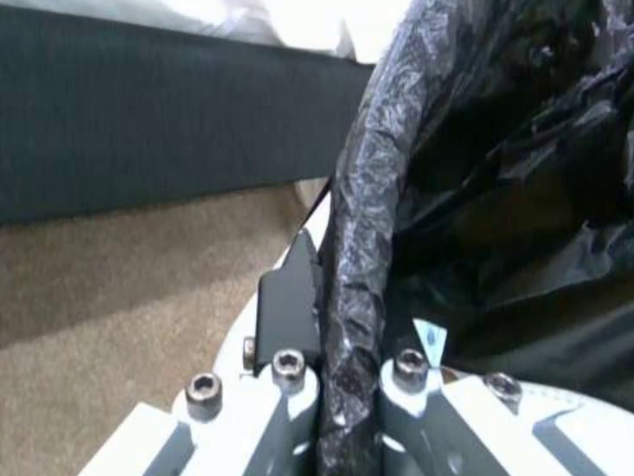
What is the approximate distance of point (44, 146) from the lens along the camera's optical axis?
1.029 ft

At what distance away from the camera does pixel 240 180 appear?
19.24 inches

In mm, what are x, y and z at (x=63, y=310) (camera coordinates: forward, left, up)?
(518, 328, -70)

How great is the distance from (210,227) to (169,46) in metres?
0.409

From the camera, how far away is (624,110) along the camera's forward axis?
0.199m

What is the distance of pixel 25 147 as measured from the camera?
305mm

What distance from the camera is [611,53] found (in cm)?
18.7

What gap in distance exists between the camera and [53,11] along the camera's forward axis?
273mm

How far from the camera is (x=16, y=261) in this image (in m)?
0.514

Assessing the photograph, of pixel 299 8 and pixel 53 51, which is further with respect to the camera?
pixel 299 8

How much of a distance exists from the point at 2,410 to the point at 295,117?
0.405 metres

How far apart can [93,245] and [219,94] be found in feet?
1.048

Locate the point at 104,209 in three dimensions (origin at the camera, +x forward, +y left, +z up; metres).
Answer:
(0.383, 0.200, 0.021)

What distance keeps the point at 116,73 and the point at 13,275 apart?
0.320 meters

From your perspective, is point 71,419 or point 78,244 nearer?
point 71,419

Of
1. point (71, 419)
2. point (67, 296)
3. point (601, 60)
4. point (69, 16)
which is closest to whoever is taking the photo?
point (601, 60)

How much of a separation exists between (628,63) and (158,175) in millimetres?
354

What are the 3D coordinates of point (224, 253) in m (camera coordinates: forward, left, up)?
(0.717, 0.160, -0.020)

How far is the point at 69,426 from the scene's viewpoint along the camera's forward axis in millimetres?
458

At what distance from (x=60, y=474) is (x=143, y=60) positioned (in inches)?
13.63

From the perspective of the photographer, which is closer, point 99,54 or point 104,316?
point 99,54

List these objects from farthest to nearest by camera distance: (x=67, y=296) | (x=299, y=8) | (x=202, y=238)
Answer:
(x=202, y=238)
(x=67, y=296)
(x=299, y=8)

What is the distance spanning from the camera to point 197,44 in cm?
35.5
